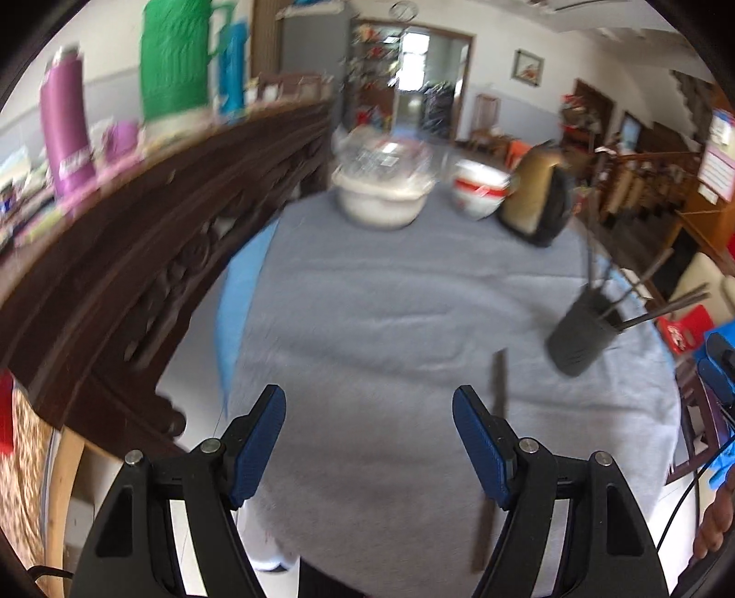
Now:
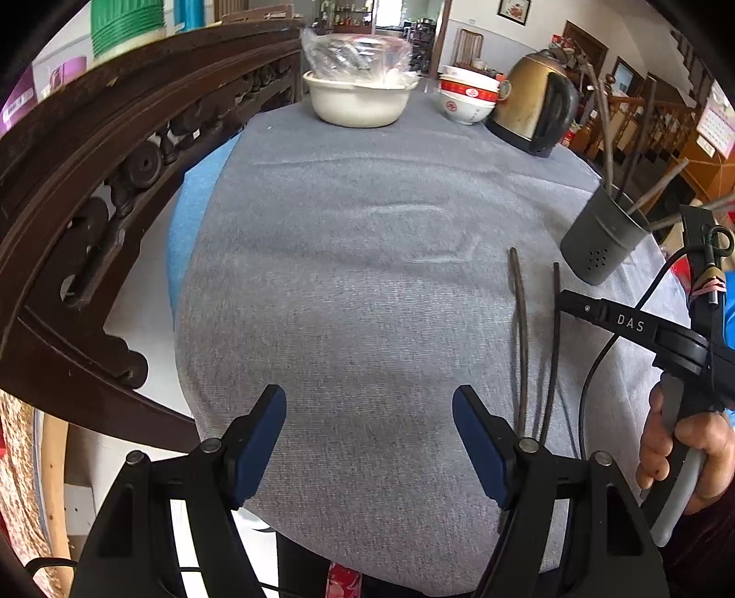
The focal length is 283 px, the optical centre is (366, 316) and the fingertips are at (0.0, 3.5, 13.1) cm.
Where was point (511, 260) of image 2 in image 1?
[498, 363]
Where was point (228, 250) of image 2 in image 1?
[272, 348]
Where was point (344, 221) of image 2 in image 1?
[364, 331]
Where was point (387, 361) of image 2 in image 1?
[390, 445]
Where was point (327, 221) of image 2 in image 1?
[351, 328]
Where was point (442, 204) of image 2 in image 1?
[445, 313]
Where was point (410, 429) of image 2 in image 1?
[404, 493]
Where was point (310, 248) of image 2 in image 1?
[337, 353]
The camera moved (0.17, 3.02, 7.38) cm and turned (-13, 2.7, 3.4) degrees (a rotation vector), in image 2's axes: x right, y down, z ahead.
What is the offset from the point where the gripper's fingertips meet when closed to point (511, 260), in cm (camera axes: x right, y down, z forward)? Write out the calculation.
Same point in image 1: (498, 363)
Lens distortion: too large to triangulate
Estimated depth ≈ 24.9 cm
Right of the camera ≈ 14.2 cm
Down from the camera ≈ -5.5 cm
From the fingertips = (right, down, depth) - fingertips = (14.2, -5.5, 24.9) - (0.0, 3.5, 13.1) = (14.2, -9.0, 11.8) cm
Between the fingers? no
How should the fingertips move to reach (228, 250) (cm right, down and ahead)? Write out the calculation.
Same point in image 1: (272, 348)
Lens distortion: too large to triangulate
Estimated depth ≈ 22.2 cm
Right of the camera ≈ -12.0 cm
Down from the camera ≈ -5.7 cm
From the fingertips = (right, down, depth) - fingertips = (-12.0, -5.7, 22.2) - (0.0, 3.5, 13.1) = (-12.0, -9.2, 9.1) cm
Between the fingers? no
